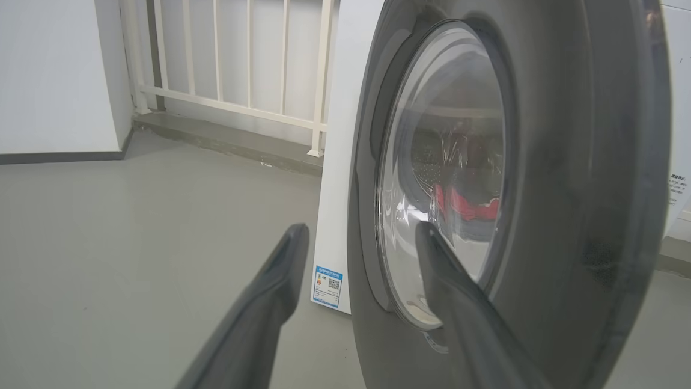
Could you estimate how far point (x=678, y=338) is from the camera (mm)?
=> ~771 millimetres
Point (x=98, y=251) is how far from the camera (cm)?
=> ~85.6 centimetres
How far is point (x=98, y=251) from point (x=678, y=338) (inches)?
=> ~69.4 inches
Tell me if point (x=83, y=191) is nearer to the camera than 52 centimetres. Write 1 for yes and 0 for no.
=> 0
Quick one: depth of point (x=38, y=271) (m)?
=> ~0.751 metres
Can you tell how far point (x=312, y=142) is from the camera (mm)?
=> ~1643 millimetres
